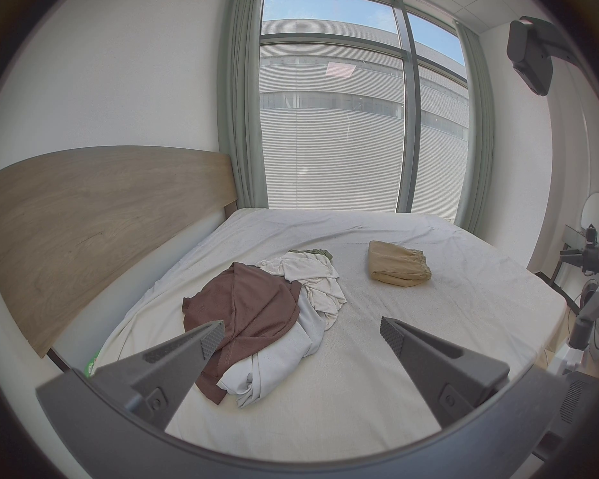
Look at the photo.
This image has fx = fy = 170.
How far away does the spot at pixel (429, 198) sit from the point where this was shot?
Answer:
1413 millimeters.
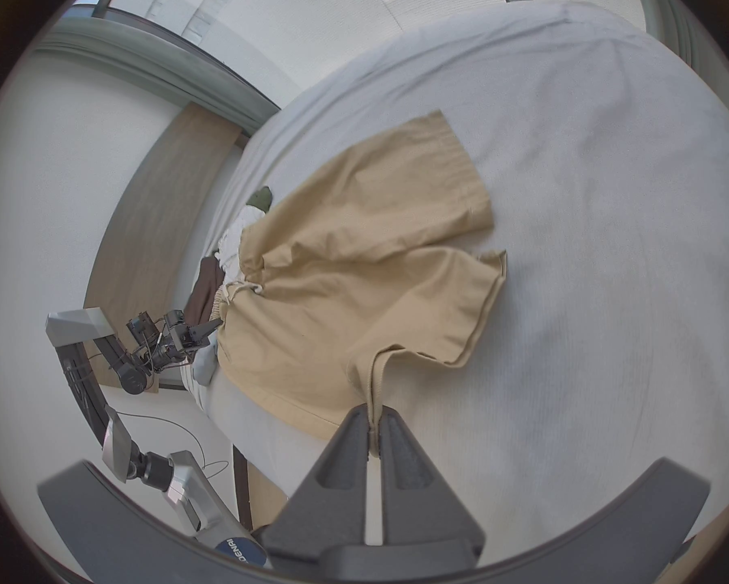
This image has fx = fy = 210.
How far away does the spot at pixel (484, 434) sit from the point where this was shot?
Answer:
135 millimeters.
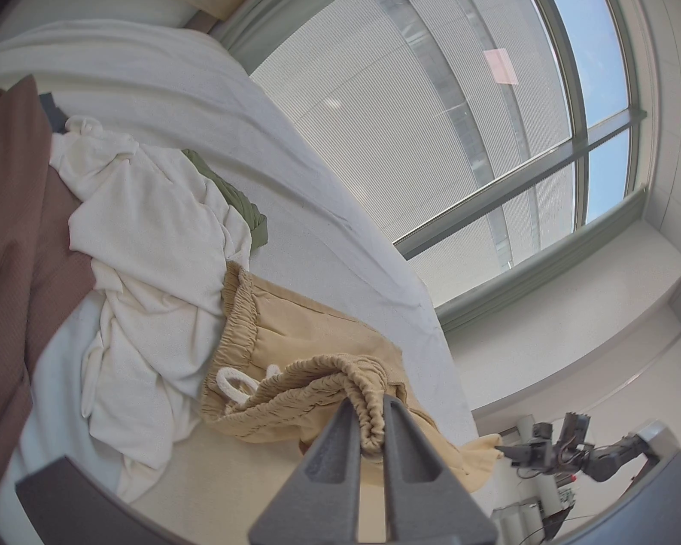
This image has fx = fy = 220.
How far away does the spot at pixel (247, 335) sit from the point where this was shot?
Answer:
193 millimeters.
